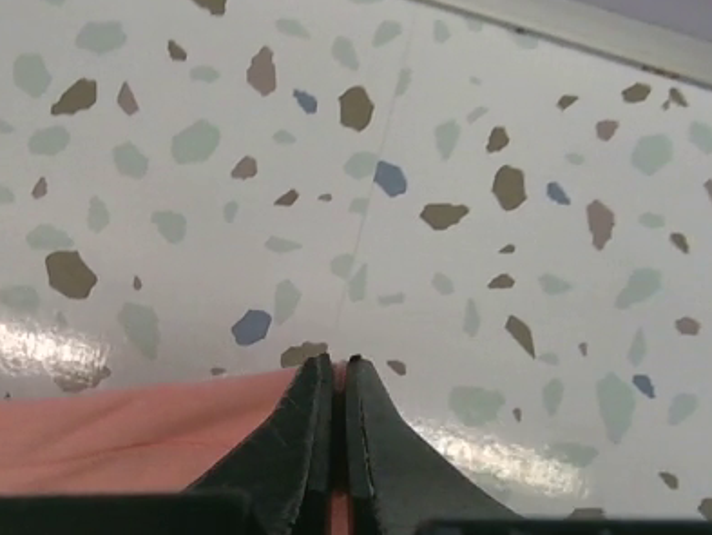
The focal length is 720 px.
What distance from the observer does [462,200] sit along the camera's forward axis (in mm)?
292

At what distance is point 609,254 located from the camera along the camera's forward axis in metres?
0.295

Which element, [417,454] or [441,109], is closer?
[417,454]

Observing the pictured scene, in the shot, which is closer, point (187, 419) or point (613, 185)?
point (187, 419)

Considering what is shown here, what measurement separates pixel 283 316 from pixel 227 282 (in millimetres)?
25

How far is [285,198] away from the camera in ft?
0.926

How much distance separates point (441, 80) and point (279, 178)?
80 mm

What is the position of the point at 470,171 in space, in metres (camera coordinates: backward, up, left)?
(-0.295, 0.039, -0.047)

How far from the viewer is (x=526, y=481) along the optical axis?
0.891 feet

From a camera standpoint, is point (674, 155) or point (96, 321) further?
point (674, 155)

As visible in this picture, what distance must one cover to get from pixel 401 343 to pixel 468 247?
0.048m

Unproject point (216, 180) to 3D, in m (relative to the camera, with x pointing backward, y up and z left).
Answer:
(-0.280, 0.034, 0.055)

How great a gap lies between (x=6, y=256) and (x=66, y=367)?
0.156 ft

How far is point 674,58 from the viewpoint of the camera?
0.318m

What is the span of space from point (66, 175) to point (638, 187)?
0.233 m

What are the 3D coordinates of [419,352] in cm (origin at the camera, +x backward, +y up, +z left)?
(-27.6, -3.3, -2.4)

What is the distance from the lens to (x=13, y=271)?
0.863 ft

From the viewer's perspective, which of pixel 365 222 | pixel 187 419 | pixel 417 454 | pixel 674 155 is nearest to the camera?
pixel 417 454

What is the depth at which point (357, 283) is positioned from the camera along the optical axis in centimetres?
27.9

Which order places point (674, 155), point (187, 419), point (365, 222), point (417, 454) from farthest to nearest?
point (674, 155) > point (365, 222) > point (187, 419) > point (417, 454)

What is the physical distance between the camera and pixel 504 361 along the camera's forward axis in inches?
11.03

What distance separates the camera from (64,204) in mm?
271

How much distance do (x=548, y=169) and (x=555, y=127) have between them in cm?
1.9
